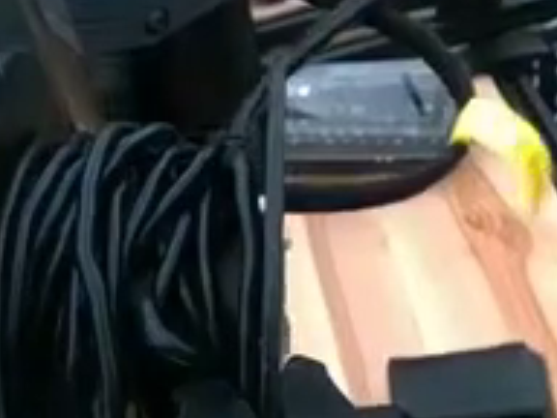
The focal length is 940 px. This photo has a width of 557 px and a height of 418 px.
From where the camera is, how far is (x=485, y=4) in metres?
0.65

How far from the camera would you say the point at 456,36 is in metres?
0.67

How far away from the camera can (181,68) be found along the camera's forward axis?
0.800 ft

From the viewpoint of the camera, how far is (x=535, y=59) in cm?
64.8

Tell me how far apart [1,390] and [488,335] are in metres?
0.42

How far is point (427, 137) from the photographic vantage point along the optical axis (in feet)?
1.92

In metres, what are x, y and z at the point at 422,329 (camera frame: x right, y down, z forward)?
(0.076, 0.066, 0.519)

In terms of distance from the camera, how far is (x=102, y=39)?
23.5 centimetres

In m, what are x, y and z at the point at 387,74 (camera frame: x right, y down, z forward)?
(0.069, -0.087, 0.631)

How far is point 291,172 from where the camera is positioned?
620 millimetres

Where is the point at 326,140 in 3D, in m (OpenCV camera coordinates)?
(0.028, -0.042, 0.602)

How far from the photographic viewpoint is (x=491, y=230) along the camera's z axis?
55.9 cm

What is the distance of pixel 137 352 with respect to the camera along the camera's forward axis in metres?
0.12
